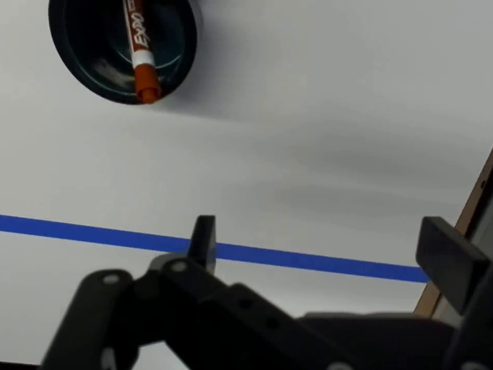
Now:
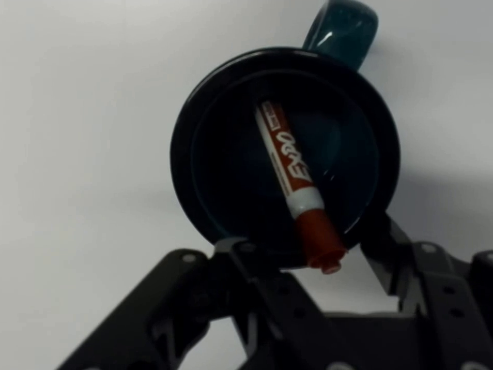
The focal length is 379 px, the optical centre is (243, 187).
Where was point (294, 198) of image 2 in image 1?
[134, 55]
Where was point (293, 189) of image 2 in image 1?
[134, 50]
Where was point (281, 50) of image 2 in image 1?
out of view
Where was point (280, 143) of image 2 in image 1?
[132, 20]
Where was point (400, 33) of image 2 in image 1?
out of view
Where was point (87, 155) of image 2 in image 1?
[3, 22]
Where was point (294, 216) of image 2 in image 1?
[134, 66]
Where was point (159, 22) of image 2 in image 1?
out of view
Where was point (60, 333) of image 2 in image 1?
out of view
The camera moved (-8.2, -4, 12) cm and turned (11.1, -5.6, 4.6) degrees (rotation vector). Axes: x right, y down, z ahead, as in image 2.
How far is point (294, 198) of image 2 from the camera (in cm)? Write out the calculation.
In image 1: (134, 55)
Lens distortion: small
With the camera's turn undone = (134, 55) rotated by (-11.1, 5.6, -4.6) degrees = (170, 142)
Shift in x = 170 − 294 = -124 px
Pixels from centre = 170 − 243 = -73 px
Depth = (focal length × move right − pixels from centre × move ahead) / shift = (379 × (-8.2) − (-73) × 12) / (-124) = (-3107.8 − (-876)) / (-124) = -2231.8 / (-124) = 18.0 cm
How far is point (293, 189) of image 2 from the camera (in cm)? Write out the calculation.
In image 1: (134, 50)
Lens distortion: small
With the camera's turn undone = (134, 50) rotated by (-11.1, 5.6, -4.6) degrees = (170, 138)
Shift in x = 170 − 293 = -123 px
Pixels from centre = 170 − 243 = -73 px
Depth = (focal length × move right − pixels from centre × move ahead) / shift = (379 × (-8.2) − (-73) × 12) / (-123) = (-3107.8 − (-876)) / (-123) = -2231.8 / (-123) = 18.1 cm
